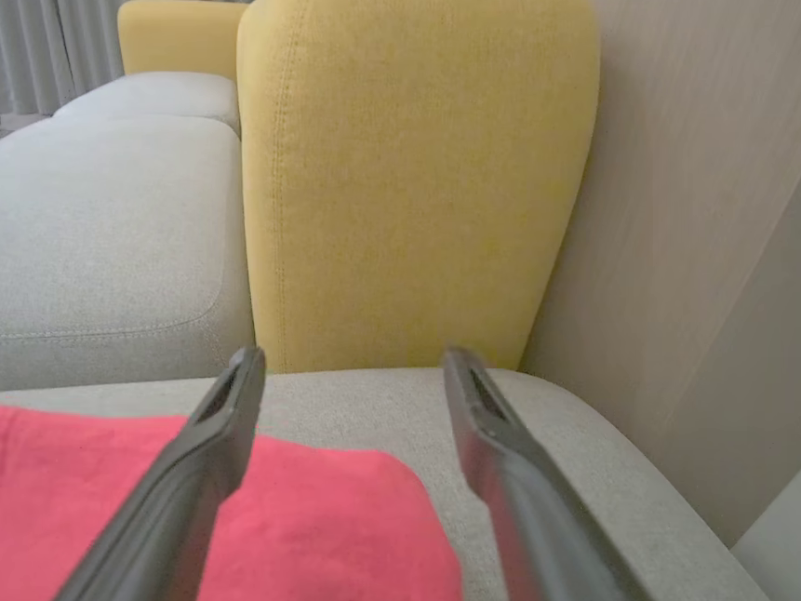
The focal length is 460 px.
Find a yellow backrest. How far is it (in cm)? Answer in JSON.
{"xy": [420, 52], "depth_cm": 33.7}
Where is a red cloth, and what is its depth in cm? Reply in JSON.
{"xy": [329, 553], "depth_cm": 16.3}
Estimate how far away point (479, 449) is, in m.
0.086
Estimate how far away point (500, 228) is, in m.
0.423
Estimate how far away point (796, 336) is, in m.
0.308
